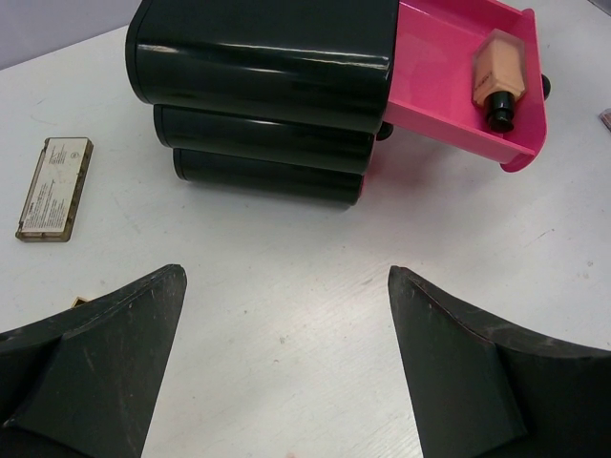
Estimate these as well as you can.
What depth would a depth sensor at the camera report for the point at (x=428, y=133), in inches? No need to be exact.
12
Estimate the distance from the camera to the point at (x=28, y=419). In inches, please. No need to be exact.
3
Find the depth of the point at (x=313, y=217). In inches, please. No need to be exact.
16
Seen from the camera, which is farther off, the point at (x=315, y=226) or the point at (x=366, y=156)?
point at (x=315, y=226)
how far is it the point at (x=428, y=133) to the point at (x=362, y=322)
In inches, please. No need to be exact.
7
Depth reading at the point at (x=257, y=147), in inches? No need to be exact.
13
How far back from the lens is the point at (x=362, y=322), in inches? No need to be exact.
14
